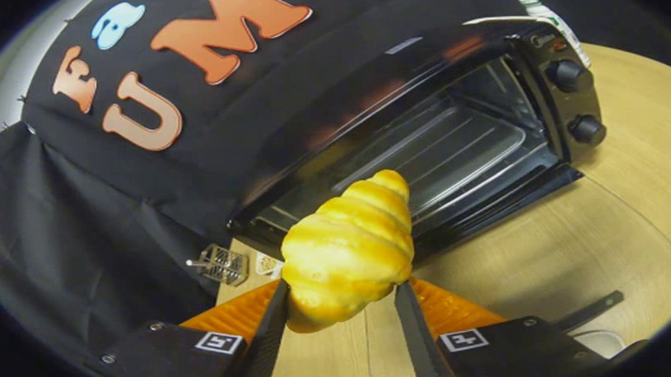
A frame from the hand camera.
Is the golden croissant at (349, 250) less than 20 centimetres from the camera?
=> yes
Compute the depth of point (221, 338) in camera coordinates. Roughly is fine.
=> approx. 7 centimetres
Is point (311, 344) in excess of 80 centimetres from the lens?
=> no
